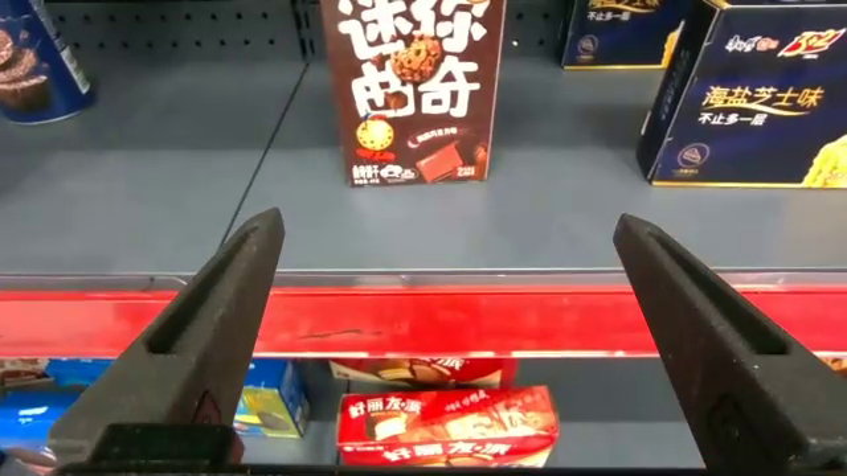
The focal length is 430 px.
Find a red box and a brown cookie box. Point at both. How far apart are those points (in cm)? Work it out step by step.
Red box: at (444, 423), depth ≈ 48.1 cm
Brown cookie box: at (413, 86), depth ≈ 24.0 cm
Difference in the image plane ≈ 29.2 cm
Depth difference = 48.1 - 24.0 = 24.1 cm
Total distance = sqrt(difference in the image plane^2 + depth difference^2) = sqrt(29.2^2 + 24.1^2) = 37.9 cm
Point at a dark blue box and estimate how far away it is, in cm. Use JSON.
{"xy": [774, 86], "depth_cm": 23.2}
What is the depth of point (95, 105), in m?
0.372
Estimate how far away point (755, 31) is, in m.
0.216
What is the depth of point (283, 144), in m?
0.322
